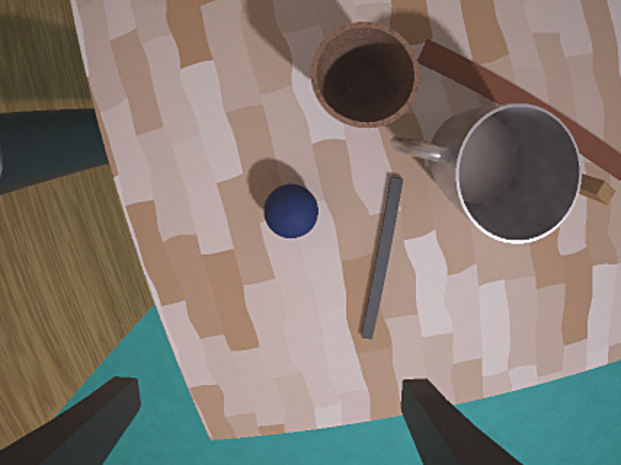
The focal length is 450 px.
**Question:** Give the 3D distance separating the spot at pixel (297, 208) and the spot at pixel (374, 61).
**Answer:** 12.5 cm

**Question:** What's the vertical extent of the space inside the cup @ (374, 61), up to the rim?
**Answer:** 9.1 cm

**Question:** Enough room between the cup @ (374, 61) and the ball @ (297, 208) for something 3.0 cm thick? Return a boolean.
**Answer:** True

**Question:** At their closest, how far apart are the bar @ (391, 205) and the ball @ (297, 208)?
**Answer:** 5.5 cm

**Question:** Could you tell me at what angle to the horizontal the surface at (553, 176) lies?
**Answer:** 89°

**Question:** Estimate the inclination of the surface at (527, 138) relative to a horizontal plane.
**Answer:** 86°

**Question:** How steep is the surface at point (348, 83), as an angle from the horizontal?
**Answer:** 0°

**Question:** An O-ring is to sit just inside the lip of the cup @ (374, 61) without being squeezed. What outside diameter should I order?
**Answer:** 5.8 cm

